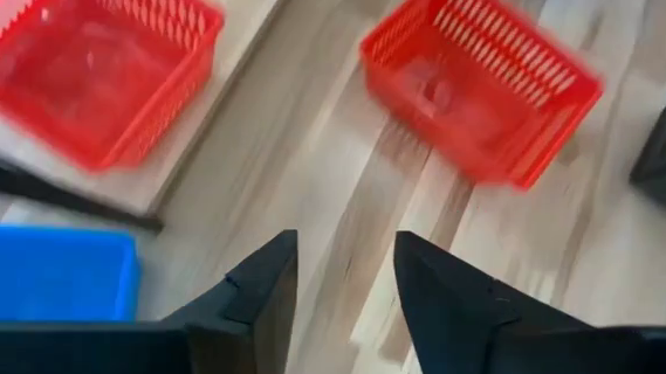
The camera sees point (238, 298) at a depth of 6.6 cm.
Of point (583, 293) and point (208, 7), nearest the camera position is point (208, 7).
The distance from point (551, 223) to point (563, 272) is 4.0 cm.
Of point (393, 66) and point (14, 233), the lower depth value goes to point (14, 233).
